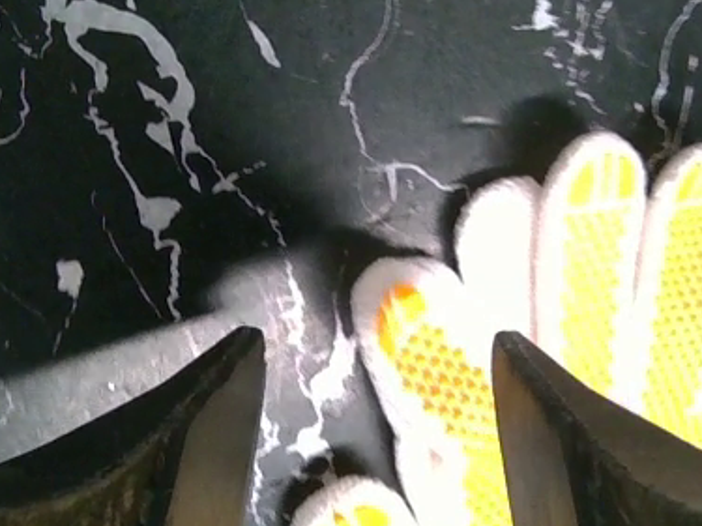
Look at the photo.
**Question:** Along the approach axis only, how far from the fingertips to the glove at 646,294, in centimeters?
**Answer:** 3.6 cm

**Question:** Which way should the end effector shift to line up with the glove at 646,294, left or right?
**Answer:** right

